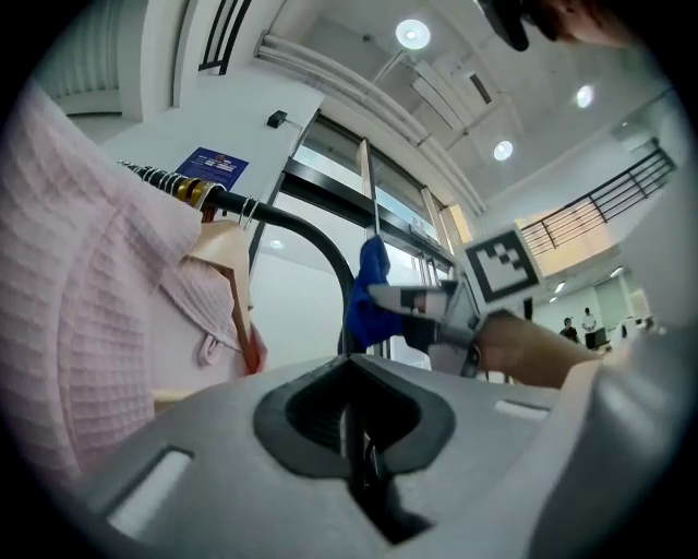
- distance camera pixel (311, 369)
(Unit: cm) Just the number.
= 8.4
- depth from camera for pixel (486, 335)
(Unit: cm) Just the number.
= 12.0
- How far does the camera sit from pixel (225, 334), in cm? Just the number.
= 13.0
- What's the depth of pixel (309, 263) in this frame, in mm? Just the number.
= 1098
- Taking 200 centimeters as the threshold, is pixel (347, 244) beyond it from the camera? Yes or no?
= No
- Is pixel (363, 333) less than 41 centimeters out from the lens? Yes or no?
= Yes
